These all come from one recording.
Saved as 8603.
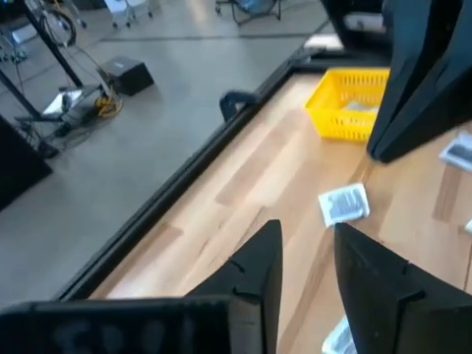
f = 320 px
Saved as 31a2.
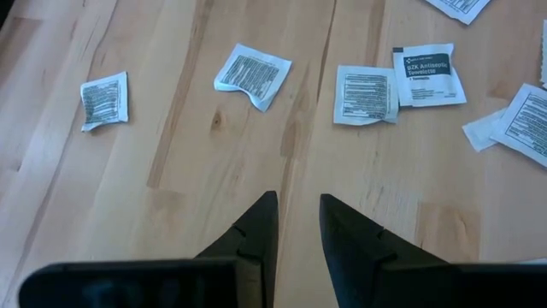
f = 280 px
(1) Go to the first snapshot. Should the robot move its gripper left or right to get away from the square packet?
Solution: left
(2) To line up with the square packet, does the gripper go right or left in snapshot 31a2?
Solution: right
